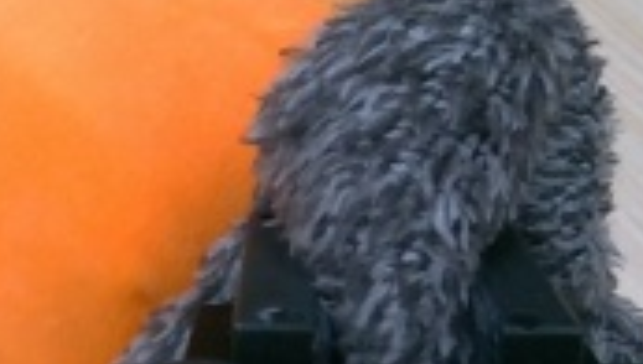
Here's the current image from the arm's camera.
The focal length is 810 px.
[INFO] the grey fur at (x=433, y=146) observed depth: 84 mm
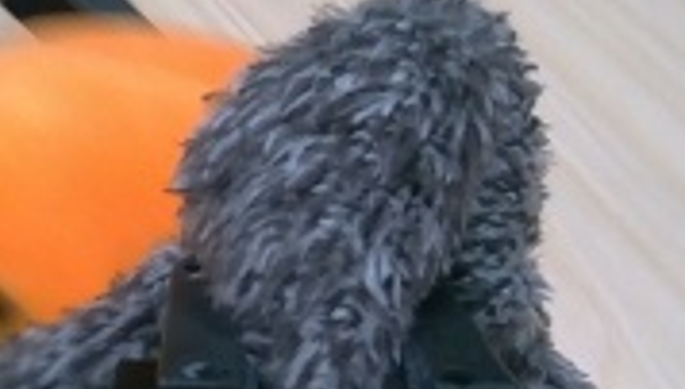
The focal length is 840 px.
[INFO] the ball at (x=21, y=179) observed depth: 108 mm
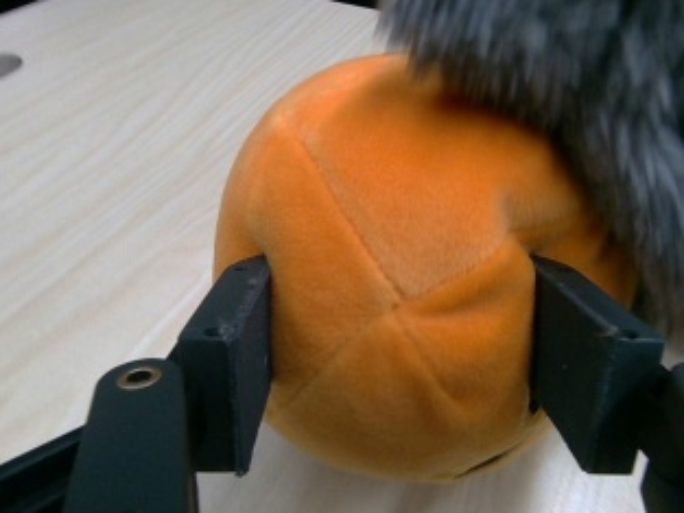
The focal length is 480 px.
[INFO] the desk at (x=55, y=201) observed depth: 267 mm
